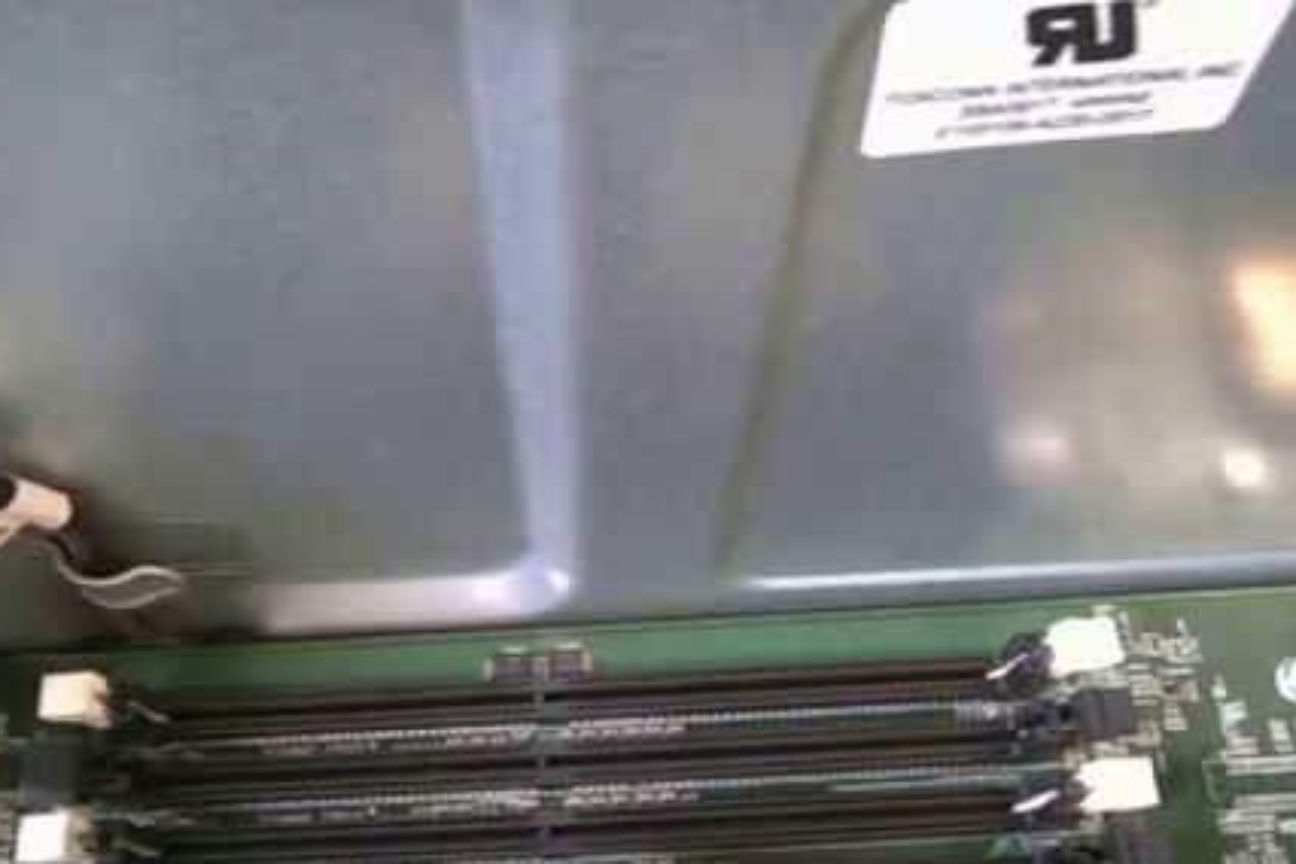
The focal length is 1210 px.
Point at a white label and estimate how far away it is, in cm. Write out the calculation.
Pixel: (1142, 56)
Edge pixels: (874, 80), (1268, 46)
Apparent size = sqrt((1268 - 874)**2 + (80 - 46)**2) = 395 px
True size ~ 3.0 cm
Distance from the camera = focal length * true size / apparent size = 1210 * 3.0 / 395 = 9.2 cm
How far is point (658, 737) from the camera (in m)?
0.18
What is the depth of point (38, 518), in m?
0.15
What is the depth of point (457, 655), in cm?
19.0
